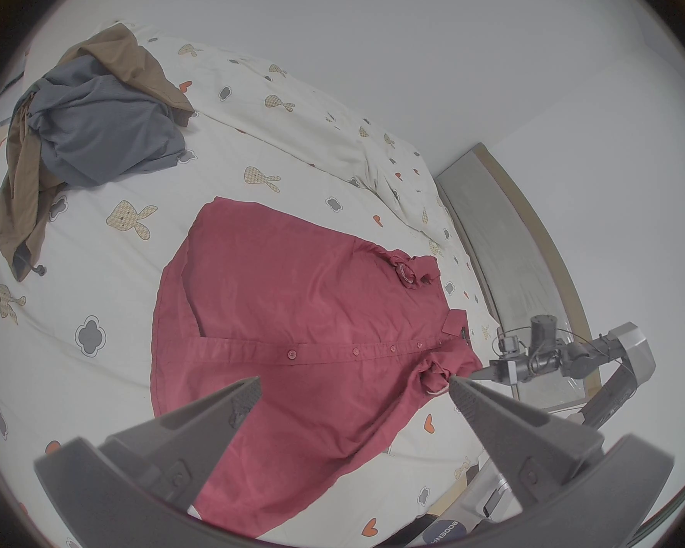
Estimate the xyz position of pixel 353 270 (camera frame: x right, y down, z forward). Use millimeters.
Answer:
(21, -7, 403)

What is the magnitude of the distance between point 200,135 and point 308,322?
1.526 feet

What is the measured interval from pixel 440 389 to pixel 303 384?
25.9cm

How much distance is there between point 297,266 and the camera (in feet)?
1.07

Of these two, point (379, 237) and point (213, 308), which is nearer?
point (213, 308)

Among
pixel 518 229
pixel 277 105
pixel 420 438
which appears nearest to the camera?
pixel 420 438

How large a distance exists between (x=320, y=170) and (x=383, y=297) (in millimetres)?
381

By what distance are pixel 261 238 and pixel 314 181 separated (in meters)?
0.25

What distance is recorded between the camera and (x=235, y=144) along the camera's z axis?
384mm

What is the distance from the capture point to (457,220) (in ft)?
3.58

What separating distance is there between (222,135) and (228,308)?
1.357 feet

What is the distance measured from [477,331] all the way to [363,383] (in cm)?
60.0

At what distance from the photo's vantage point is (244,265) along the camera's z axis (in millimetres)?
271

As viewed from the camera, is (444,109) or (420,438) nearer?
(420,438)

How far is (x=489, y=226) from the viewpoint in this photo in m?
0.90

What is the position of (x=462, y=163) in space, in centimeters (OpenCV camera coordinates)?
(77.6, -73.6, 108.1)

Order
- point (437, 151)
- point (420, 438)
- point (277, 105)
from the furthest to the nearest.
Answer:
point (437, 151) → point (277, 105) → point (420, 438)

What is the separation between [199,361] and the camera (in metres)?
0.18

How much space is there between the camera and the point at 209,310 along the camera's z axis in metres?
0.22

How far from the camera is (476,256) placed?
0.95 meters

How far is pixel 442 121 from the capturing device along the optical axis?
880 mm

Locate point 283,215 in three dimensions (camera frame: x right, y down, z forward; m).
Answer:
(-0.107, -0.107, 0.351)

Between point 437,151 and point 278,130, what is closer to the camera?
point 278,130
